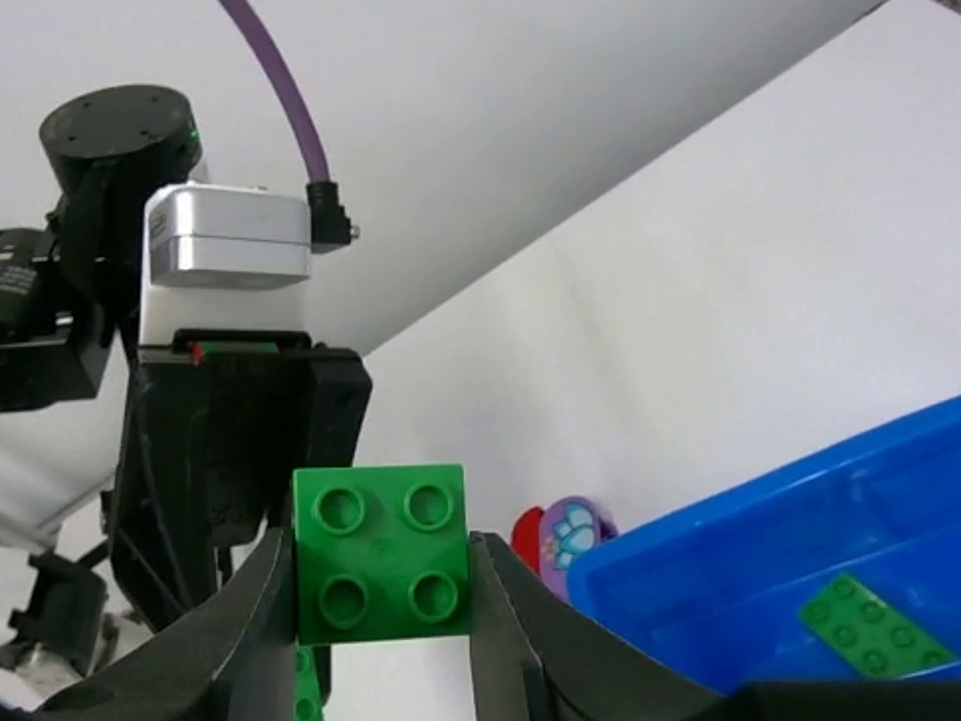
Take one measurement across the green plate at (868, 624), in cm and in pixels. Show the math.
True size ≈ 3.1 cm
Edge pixels: (852, 665), (895, 611)
Size in the image = √((895 - 852)² + (665 - 611)²) = 69 px
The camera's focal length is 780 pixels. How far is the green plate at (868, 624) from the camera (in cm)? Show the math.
Distance from the camera = focal length × true size / size in the image = 780 × 3.1 / 69 = 35.0 cm
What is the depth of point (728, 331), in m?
0.50
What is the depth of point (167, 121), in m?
0.28
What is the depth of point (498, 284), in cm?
67.5
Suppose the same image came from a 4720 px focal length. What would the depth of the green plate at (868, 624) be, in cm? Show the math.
Distance from the camera = focal length × true size / size in the image = 4720 × 3.1 / 69 = 212.1 cm
